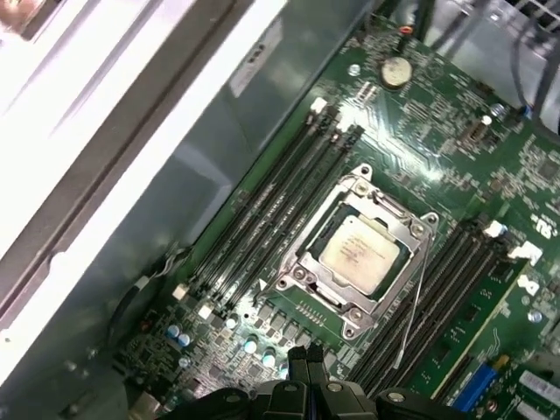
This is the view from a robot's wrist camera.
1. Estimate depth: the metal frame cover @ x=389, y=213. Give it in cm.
22.7 cm
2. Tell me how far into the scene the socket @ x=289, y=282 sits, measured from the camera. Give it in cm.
23.1 cm
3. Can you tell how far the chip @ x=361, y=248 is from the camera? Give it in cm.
22.4 cm
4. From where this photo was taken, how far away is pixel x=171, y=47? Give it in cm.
8.7 cm
